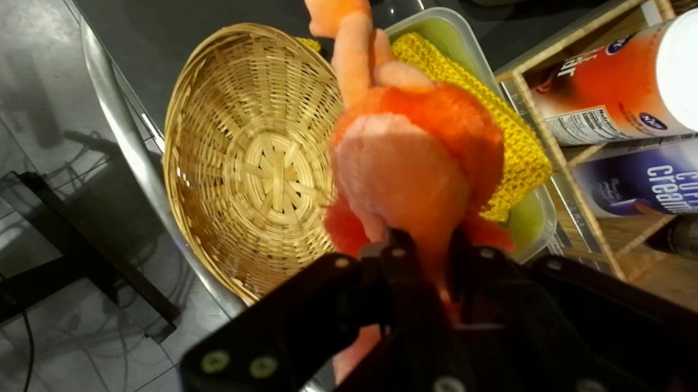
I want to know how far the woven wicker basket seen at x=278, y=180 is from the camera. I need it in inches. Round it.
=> 15
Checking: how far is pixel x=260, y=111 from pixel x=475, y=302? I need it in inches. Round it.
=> 11
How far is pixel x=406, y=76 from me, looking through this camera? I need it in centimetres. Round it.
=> 16
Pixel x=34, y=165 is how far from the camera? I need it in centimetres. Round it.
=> 111
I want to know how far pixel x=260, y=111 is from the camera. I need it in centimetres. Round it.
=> 36
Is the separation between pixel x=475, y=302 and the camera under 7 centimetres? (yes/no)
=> No
